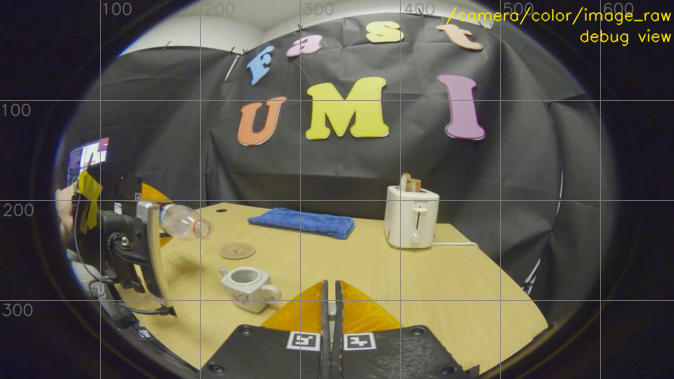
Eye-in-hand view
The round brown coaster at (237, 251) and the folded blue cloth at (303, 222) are 24.9 cm apart.
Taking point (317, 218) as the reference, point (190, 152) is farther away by 23.2 cm.
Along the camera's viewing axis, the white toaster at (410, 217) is 42.1 cm out.
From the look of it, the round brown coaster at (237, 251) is 38.2 cm from the camera.
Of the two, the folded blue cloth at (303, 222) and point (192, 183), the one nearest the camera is the folded blue cloth at (303, 222).
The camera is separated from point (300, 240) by 49.8 cm.
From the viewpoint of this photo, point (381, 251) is 43.3 cm away.
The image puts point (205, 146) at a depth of 93.6 cm.
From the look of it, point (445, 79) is 47.4 cm from the camera.
